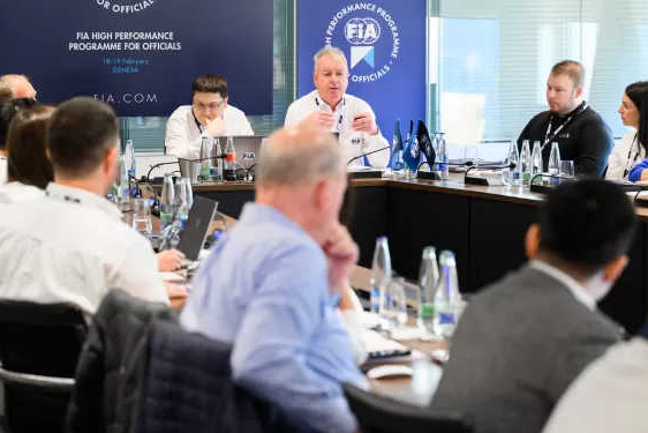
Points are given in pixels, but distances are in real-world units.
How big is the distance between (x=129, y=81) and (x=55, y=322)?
5.98 m

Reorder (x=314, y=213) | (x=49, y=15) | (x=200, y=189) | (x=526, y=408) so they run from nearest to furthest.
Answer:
(x=526, y=408), (x=314, y=213), (x=200, y=189), (x=49, y=15)

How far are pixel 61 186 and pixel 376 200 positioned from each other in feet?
13.1

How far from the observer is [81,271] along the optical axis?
3.59m

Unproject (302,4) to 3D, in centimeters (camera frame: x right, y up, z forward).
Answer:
(-15, 151, 936)

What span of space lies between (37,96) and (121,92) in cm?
58

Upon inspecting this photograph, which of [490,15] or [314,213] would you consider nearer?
[314,213]

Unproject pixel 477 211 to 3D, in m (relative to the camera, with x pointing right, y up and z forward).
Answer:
(0.79, 0.02, 6.73)

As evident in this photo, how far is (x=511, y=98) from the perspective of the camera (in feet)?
32.7

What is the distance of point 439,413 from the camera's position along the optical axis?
215 cm

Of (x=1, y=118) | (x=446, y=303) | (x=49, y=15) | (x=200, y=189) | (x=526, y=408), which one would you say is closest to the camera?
(x=526, y=408)

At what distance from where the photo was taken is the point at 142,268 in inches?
141

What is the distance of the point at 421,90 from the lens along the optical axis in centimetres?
955

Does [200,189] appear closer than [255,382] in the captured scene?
No

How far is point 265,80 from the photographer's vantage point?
9.34 metres

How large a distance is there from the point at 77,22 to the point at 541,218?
7099 millimetres

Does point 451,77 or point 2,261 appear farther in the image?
point 451,77

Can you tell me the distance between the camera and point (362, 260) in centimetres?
751

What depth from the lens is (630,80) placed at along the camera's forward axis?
401 inches

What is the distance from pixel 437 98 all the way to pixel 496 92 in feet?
1.48

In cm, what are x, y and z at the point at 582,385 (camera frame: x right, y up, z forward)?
(38, -25, 194)

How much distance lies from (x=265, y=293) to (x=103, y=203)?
1196 mm

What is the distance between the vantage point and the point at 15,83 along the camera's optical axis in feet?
24.9
